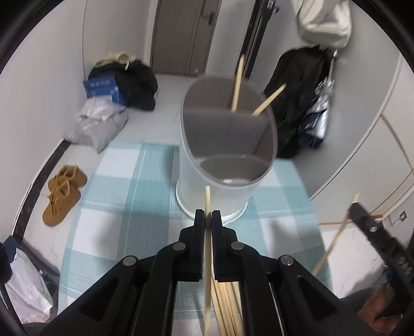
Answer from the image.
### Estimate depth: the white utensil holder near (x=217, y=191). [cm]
Roughly 17.2 centimeters

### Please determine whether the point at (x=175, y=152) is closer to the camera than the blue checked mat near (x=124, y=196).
No

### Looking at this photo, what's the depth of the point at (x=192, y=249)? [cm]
Roughly 7.7 centimeters

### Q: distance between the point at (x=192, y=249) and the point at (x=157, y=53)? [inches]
Roughly 102.1 inches

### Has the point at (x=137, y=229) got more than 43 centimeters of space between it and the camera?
No

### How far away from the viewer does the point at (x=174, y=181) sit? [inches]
Roughly 11.1 inches

